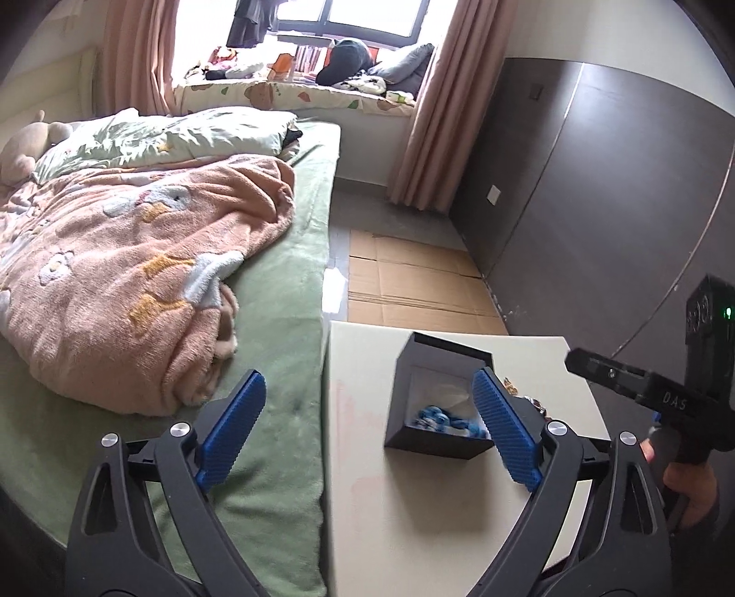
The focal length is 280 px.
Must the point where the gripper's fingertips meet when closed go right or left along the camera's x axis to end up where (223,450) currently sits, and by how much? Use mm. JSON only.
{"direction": "left", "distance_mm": 46}

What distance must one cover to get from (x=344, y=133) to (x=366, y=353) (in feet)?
5.132

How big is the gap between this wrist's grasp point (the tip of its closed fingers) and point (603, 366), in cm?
15.3

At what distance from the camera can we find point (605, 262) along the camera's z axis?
0.656 m

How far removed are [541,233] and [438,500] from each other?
1089mm

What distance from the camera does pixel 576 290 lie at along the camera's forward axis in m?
0.776

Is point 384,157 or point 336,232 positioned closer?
point 336,232

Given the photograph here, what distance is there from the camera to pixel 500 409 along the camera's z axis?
0.089 m

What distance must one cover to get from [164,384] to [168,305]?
83 mm

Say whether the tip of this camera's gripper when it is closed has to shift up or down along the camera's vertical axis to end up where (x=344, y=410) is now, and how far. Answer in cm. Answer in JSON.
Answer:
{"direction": "down", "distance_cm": 8.9}

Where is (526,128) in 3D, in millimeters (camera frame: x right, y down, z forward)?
(774, -808, 1044)

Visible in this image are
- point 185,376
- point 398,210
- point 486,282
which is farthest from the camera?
point 398,210

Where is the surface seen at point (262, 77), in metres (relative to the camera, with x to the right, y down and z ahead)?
(-0.756, -1.554, 1.478)

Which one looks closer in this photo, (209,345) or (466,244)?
(209,345)

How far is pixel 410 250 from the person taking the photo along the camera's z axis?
142.2 centimetres

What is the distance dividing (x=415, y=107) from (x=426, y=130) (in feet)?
0.572

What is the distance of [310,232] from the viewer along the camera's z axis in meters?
0.538

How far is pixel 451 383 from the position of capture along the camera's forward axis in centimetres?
33.9

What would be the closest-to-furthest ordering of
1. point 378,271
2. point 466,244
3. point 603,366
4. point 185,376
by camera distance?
point 603,366 < point 185,376 < point 378,271 < point 466,244

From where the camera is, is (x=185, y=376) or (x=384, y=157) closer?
(x=185, y=376)

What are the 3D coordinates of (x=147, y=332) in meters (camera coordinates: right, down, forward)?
(-0.213, 0.037, 0.209)

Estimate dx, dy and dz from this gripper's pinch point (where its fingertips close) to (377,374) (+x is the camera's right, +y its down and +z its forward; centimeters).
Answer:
(1.2, 6.1, 19.5)

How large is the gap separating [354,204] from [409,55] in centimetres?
114.9

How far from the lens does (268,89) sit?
4.161ft

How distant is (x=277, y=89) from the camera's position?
1278 mm

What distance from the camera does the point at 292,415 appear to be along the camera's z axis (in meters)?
0.271

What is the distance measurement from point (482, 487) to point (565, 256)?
0.918m
